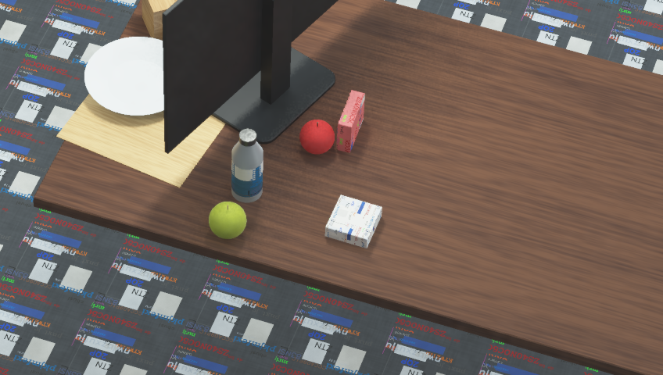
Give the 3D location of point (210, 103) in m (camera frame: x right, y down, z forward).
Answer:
(-0.213, -0.148, 5.073)

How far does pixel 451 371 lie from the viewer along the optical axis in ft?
19.238

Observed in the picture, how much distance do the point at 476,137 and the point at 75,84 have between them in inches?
55.72

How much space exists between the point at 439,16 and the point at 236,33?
0.525 m

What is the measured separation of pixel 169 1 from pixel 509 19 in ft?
4.671

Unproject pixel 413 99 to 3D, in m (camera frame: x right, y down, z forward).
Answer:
(0.150, -0.160, 5.251)

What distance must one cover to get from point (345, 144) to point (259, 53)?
224 mm

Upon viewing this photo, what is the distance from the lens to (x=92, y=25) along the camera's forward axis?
6.455 m

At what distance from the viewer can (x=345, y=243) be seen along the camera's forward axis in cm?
502.7

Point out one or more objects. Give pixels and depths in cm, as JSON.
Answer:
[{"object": "plate", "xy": [127, 76], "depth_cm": 525.7}, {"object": "box", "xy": [353, 221], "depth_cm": 502.6}]

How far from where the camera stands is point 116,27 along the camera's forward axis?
645.3 centimetres

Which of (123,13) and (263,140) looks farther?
(123,13)

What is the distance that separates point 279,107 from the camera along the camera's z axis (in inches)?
205.19

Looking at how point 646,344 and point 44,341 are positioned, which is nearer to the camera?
point 646,344

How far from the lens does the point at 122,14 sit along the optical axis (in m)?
6.480

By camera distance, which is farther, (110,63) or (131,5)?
(131,5)

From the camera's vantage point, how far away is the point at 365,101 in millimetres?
5245

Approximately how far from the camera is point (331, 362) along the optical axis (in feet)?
19.255
